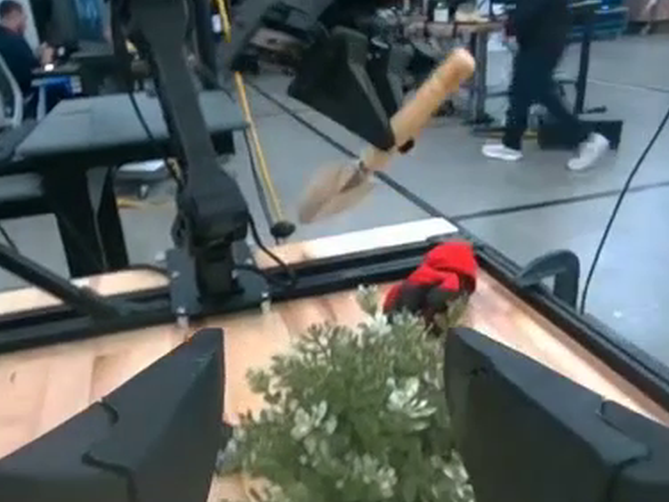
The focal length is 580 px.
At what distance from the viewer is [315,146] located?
4.73 metres

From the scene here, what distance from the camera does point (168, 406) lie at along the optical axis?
6.9cm

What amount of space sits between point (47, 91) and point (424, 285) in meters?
4.21

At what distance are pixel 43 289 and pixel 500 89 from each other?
17.630 feet

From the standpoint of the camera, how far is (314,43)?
367mm

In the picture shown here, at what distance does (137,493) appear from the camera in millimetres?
56

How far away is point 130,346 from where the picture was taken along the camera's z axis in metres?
0.68

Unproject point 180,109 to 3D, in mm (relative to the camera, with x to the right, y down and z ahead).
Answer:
(-183, -167, 668)

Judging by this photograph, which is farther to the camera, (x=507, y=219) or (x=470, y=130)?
(x=470, y=130)

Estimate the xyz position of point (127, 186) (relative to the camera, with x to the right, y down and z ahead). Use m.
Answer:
(-1.502, -0.469, 4.054)

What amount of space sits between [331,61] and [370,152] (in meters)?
0.06

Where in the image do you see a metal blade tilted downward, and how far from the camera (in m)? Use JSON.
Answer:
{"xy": [335, 191], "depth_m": 0.403}

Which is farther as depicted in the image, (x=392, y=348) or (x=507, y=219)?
(x=507, y=219)

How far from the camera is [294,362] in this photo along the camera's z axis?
306 mm

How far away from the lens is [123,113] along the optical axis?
131.9cm

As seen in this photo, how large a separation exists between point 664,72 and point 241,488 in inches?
263.34

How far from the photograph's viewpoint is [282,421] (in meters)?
0.29

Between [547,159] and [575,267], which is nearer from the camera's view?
[575,267]
